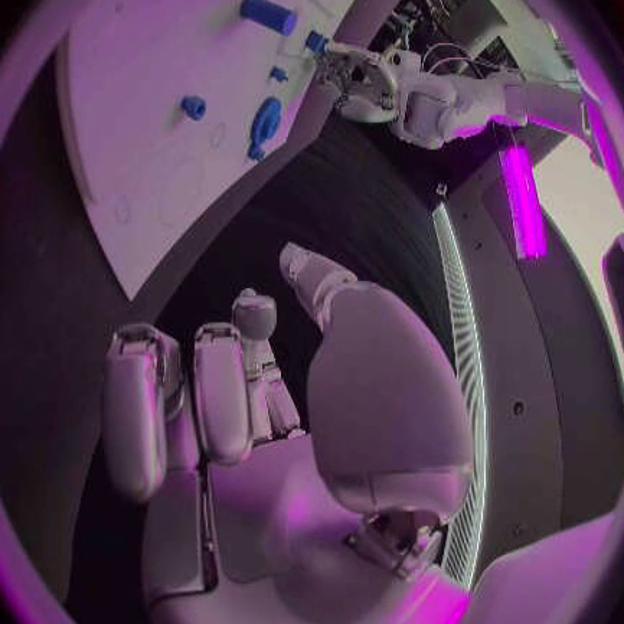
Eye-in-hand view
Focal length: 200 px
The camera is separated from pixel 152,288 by 20.2 cm.
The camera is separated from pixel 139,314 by 19.1 cm.
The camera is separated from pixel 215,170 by 20.3 cm.
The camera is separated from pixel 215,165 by 19.4 cm.
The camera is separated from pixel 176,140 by 10.8 cm.
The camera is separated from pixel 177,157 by 12.5 cm.
